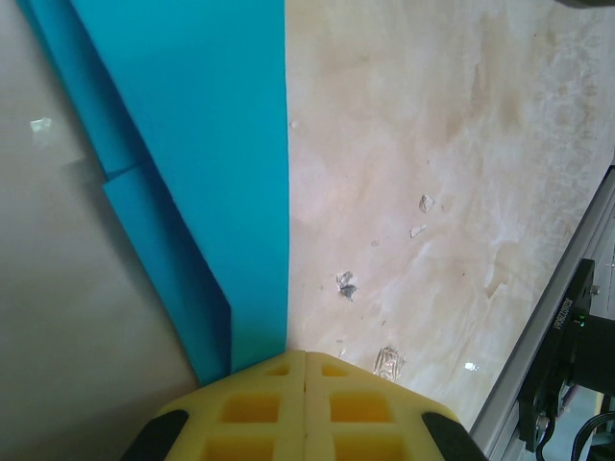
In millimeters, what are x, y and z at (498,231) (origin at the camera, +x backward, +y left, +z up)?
(-189, -99, 1)

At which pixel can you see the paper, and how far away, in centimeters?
(207,143), 6.6 centimeters

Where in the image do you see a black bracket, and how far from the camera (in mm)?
[567, 327], 318 mm

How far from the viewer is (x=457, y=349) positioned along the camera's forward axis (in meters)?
0.17

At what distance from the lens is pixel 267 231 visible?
0.08 m

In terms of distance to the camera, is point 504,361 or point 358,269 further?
point 504,361

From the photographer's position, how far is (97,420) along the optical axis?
0.06m

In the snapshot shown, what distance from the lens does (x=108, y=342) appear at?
63 mm

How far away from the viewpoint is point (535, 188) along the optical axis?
0.735ft

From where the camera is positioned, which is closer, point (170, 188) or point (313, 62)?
point (170, 188)

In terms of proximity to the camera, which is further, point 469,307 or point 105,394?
point 469,307

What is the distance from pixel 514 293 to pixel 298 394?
0.668 feet

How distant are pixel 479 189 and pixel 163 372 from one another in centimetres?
14.5

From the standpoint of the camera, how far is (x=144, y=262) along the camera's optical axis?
64 mm

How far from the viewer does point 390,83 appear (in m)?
0.11

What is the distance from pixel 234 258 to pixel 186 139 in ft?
0.08

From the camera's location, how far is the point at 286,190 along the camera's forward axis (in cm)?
8.0

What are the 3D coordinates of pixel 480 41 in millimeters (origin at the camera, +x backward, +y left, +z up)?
(-144, -69, 74)

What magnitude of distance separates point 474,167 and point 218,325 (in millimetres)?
128
